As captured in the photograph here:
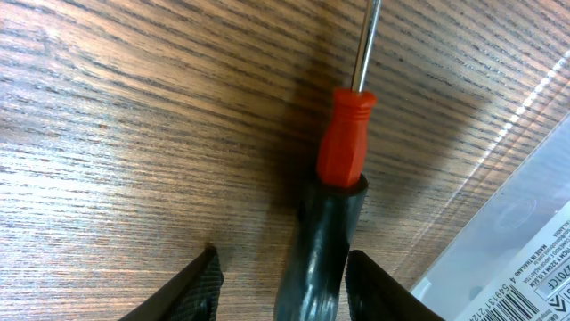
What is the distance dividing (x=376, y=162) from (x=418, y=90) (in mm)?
25

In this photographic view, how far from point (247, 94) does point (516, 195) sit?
0.339 feet

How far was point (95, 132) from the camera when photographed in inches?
2.64

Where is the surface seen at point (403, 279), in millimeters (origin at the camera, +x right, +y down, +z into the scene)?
(56, 55, 135)

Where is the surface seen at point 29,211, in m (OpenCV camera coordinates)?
(-0.065, 0.013, 0.072)

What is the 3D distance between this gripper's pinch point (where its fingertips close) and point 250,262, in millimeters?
14

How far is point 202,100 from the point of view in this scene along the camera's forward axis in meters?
0.070

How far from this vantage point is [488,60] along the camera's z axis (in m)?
0.085

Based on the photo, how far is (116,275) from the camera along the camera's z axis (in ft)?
0.294

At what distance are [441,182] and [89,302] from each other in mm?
128

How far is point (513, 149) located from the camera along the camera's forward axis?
0.355 ft

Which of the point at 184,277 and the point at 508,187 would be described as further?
the point at 508,187

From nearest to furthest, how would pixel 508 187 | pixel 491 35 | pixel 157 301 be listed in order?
pixel 157 301 → pixel 491 35 → pixel 508 187

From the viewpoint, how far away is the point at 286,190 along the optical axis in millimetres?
89

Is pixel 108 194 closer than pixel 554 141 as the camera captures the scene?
Yes

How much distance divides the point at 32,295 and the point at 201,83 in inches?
3.26

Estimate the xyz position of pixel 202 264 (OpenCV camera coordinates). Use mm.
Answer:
(-23, 29, 80)

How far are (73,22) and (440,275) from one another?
0.146 m

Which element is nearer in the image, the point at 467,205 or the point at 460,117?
the point at 460,117

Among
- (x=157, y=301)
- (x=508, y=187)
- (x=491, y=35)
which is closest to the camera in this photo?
(x=157, y=301)

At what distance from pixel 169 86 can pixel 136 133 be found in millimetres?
14

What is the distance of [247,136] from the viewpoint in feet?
0.253

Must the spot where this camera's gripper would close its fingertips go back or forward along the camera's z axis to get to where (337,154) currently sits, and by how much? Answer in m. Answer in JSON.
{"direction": "back", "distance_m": 0.022}

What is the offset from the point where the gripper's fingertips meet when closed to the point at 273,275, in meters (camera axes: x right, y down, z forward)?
(-0.004, 0.009, 0.014)

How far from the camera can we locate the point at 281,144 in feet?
0.266

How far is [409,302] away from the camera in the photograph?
0.061 meters

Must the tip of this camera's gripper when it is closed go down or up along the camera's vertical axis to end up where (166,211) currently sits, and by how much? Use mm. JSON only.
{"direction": "up", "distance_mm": 19}
